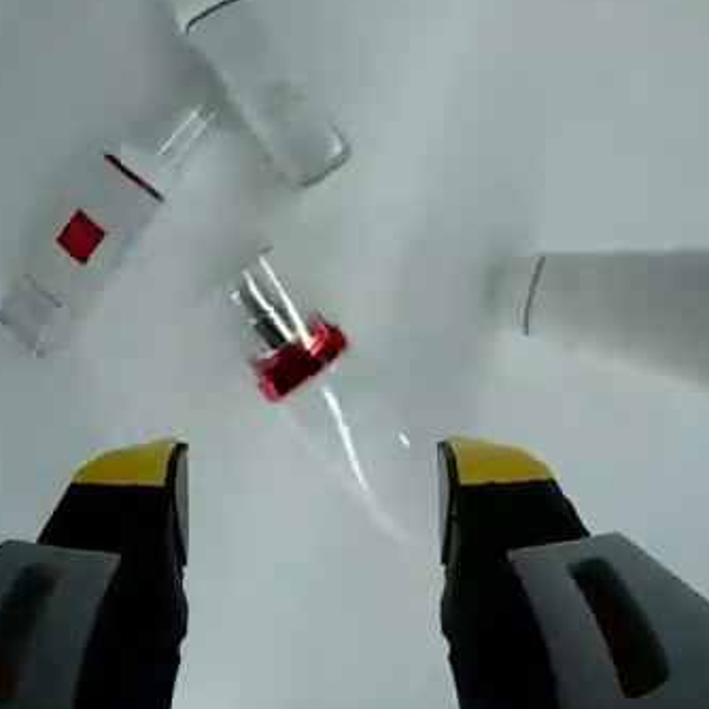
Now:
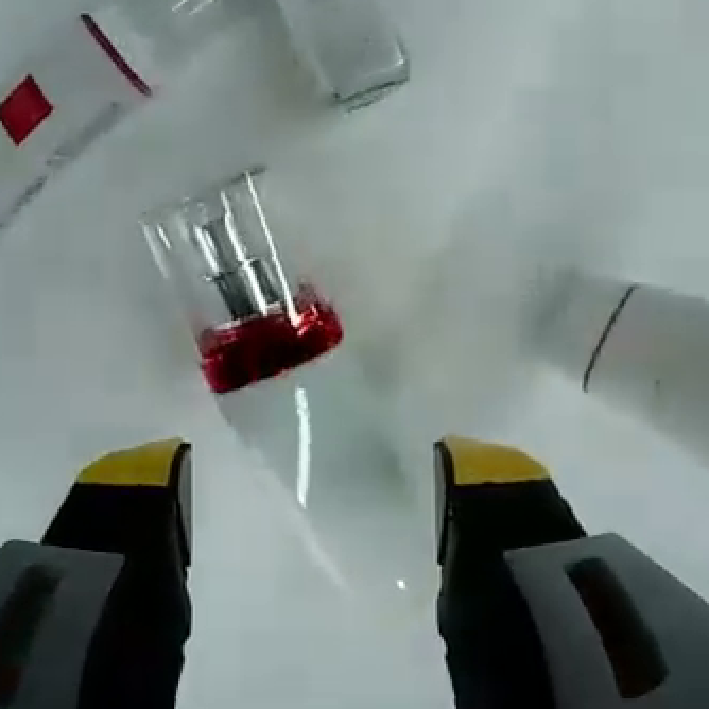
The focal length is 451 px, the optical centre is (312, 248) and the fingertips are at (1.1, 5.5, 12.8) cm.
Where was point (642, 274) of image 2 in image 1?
[563, 240]
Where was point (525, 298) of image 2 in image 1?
[478, 282]
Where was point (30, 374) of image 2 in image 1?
[120, 435]
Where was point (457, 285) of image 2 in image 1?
[422, 287]
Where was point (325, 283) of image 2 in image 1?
[327, 310]
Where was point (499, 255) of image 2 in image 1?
[445, 257]
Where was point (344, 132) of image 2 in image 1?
[312, 201]
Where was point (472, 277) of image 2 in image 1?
[432, 278]
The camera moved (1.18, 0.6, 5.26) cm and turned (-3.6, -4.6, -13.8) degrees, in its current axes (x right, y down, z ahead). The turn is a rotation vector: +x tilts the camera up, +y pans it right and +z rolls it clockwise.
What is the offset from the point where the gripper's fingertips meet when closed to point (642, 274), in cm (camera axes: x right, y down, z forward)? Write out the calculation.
Match in image 1: (563, 240)
Lens distortion: too large to triangulate
Depth: about 15.1 cm
Right of the camera: about 13.8 cm
Down from the camera: about 1.1 cm
Offset = (right, down, depth) - fingertips = (13.8, 1.1, 15.1) - (1.1, 5.5, 12.8) = (12.7, -4.4, 2.3) cm
If I closed now, would that point be between the fingertips? no
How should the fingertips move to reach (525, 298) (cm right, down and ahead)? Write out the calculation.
Match in image 1: (478, 282)
Lens distortion: too large to triangulate
Depth: about 14.7 cm
Right of the camera: about 7.6 cm
Down from the camera: about 1.8 cm
Offset = (right, down, depth) - fingertips = (7.6, 1.8, 14.7) - (1.1, 5.5, 12.8) = (6.5, -3.7, 1.9) cm
If I closed now, would that point be between the fingertips? no
